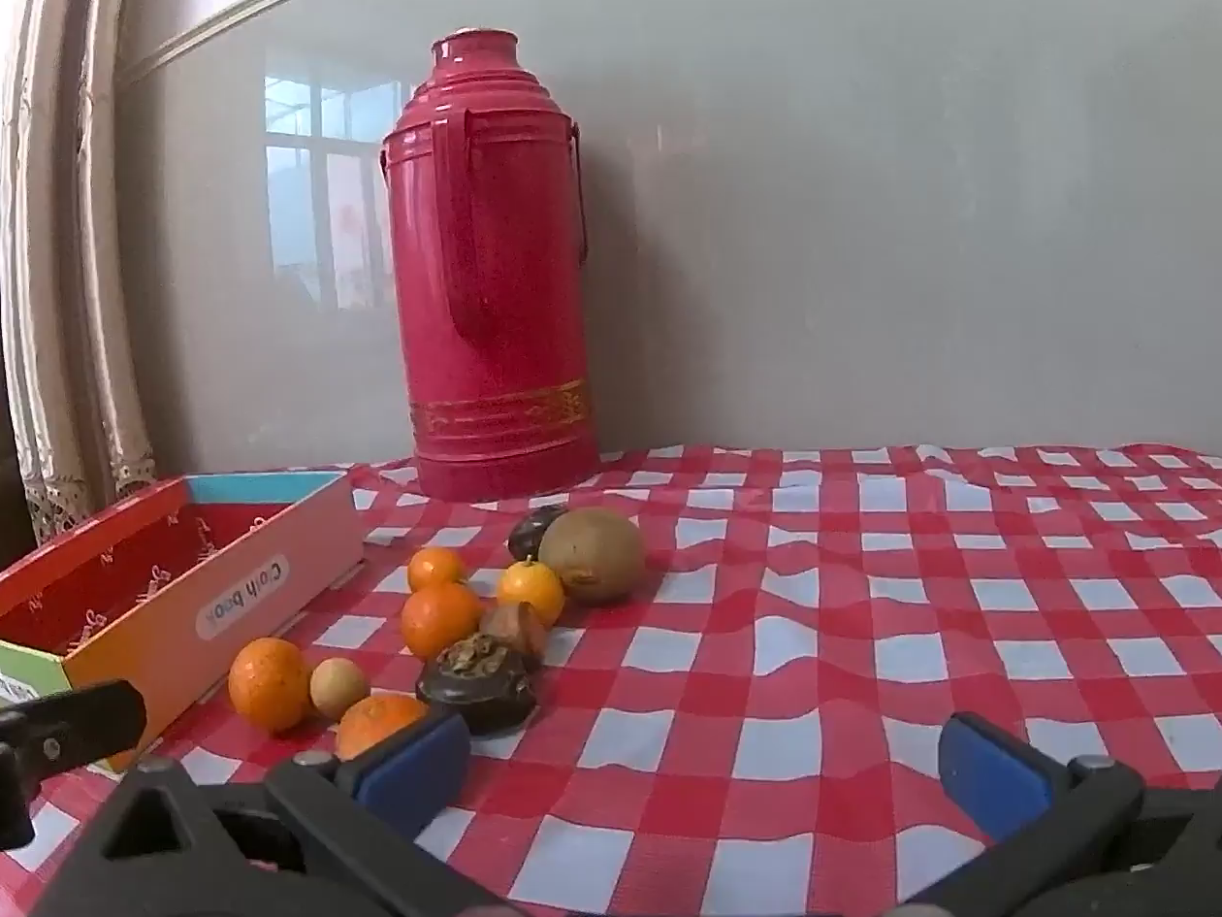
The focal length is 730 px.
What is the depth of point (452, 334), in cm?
46.8
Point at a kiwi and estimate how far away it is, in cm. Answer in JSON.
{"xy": [593, 547], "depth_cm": 34.6}
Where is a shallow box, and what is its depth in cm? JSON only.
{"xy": [248, 569], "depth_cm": 31.6}
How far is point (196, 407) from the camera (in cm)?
69.7
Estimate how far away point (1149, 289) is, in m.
0.522
